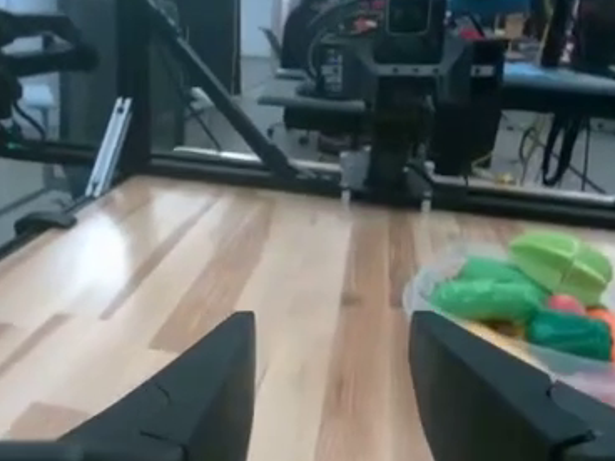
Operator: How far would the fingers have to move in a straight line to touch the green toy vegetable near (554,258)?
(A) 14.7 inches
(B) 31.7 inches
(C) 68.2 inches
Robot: A
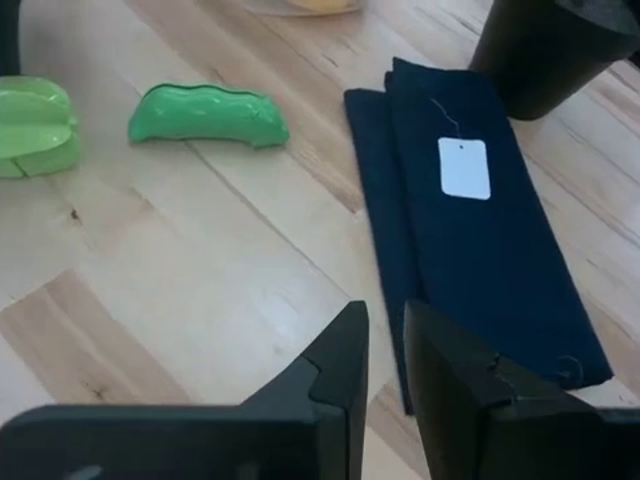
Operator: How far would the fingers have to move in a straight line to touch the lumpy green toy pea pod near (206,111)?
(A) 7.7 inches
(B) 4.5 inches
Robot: A
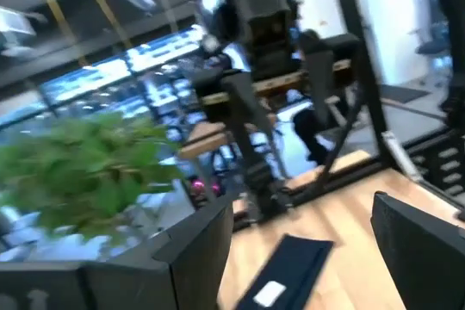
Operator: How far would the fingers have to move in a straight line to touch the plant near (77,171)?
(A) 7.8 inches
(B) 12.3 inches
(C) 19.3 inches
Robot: B
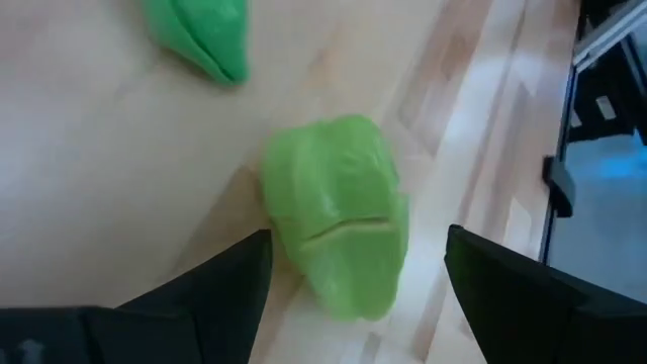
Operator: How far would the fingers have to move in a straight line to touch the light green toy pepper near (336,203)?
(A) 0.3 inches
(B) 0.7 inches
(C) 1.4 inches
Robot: B
